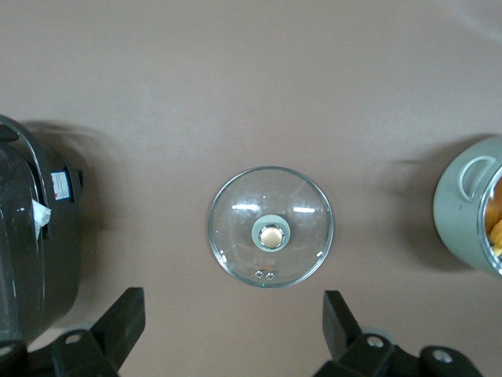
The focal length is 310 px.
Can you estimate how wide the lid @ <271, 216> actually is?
The lid @ <271, 216>: about 242 millimeters.

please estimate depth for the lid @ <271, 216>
Estimated at 567 millimeters.

